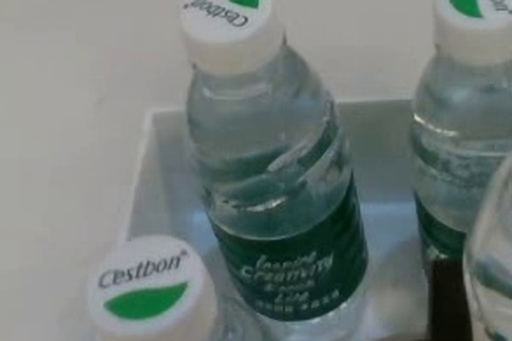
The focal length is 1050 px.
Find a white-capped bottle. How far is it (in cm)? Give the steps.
Pixel: (268, 146)
Edges: (201, 180), (347, 145)
Span in the image = sqrt((347 - 201)**2 + (180 - 145)**2) = 150 px
True span ~ 5.5 cm
Depth = focal length * true span / span in the image = 1050 * 5.5 / 150 = 38.5 cm
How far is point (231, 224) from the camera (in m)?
0.40
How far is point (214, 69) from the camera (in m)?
0.34
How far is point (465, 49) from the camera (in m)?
0.34
